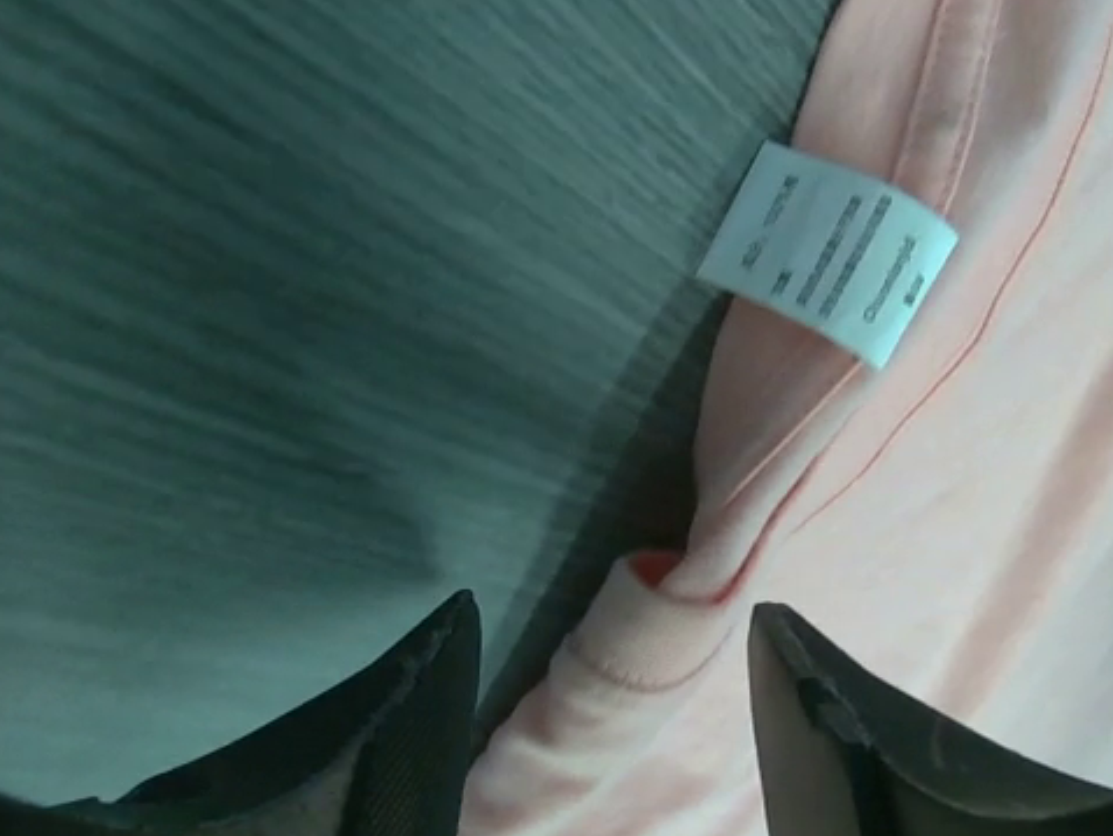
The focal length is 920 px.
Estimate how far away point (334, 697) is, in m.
0.098
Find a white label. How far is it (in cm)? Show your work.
Pixel: (820, 243)
Endpoints: (733, 200), (922, 296)
Span in pixels = √((922 − 733)² + (296 − 200)²) = 212 px
True span ≈ 3.4 cm
Depth = focal length × true span / span in pixels = 920 × 3.4 / 212 = 14.8 cm
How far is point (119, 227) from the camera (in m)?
0.103
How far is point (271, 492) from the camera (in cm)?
13.0
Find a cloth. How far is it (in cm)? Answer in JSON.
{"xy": [1086, 522], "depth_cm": 29.0}
